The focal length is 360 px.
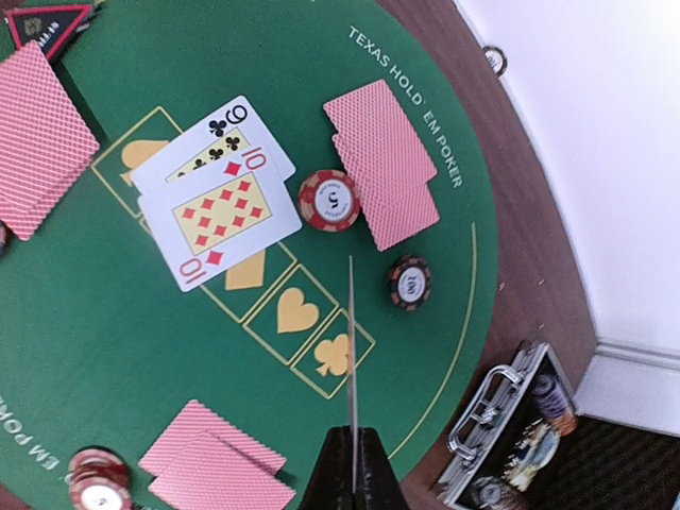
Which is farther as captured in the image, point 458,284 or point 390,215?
point 458,284

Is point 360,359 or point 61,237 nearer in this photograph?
point 61,237

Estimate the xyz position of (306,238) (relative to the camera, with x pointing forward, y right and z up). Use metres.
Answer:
(0.238, -0.026, 0.009)

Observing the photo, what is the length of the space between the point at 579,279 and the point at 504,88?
0.30 m

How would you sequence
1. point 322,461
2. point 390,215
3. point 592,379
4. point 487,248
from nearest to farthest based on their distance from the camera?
point 322,461 < point 390,215 < point 487,248 < point 592,379

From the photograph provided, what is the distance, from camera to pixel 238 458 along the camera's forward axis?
0.701ft

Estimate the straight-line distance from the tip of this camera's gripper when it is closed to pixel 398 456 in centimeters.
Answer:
24.2

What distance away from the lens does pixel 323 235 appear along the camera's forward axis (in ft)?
0.80

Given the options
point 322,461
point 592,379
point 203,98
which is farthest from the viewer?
point 592,379

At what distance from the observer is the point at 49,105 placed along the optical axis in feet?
0.47

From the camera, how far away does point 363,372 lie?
26.6 centimetres

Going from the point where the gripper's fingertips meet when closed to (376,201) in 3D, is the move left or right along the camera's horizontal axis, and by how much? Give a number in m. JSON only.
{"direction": "right", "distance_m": 0.020}

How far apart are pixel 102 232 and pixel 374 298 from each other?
0.19 meters

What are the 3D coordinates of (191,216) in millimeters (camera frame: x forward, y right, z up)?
(200, -91, 21)

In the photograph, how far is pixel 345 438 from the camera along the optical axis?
0.09 meters

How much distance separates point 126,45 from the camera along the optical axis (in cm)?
17.0

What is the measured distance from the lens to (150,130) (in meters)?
0.18

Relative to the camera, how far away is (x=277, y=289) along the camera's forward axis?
230mm

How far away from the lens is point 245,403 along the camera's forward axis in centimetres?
22.0

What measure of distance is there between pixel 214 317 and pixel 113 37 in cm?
19.0

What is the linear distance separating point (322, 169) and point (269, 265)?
0.07 meters

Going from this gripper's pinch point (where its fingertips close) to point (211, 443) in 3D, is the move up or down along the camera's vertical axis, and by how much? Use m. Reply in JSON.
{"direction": "down", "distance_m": 0.073}

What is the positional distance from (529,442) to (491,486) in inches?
3.16

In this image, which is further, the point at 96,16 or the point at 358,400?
the point at 358,400

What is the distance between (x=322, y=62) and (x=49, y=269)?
227 millimetres

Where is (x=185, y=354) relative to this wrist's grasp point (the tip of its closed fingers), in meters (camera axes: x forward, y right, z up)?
(0.108, -0.100, -0.008)

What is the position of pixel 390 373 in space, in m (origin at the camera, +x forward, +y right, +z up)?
(0.279, 0.037, -0.098)
